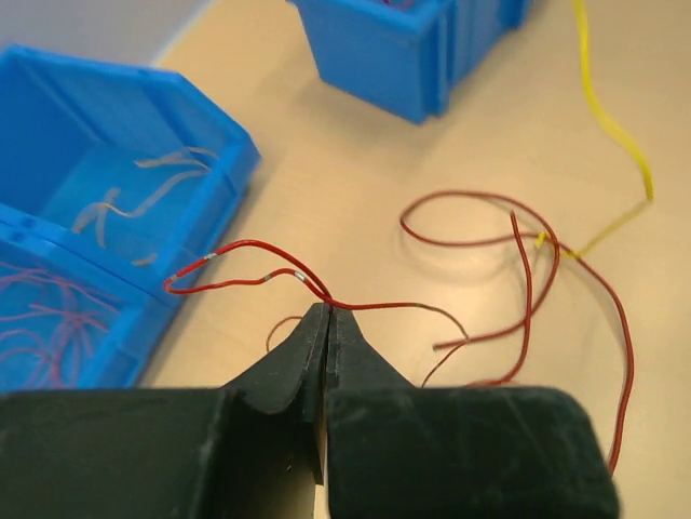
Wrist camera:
Operator: How much left-right adjustment before the fingers are lined up with the small blue bin seen at <394, 56> (cm)?
Robot: Right: 4.4cm.
